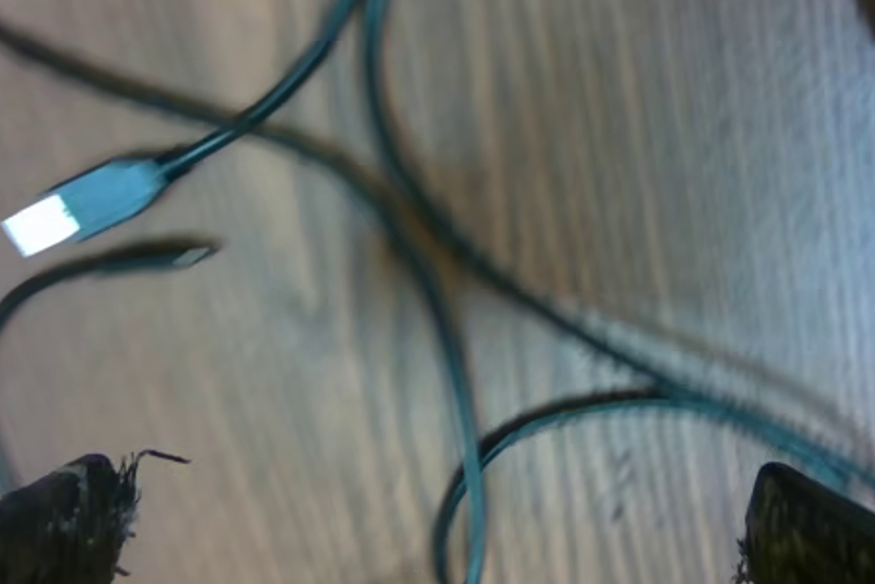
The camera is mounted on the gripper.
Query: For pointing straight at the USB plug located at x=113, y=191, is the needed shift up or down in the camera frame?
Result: up
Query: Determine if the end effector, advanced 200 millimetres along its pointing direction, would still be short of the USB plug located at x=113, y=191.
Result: no
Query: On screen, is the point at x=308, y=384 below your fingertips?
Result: no
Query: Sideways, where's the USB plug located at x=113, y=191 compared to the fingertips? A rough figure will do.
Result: left: 95 millimetres
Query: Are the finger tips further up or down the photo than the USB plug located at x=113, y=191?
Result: down
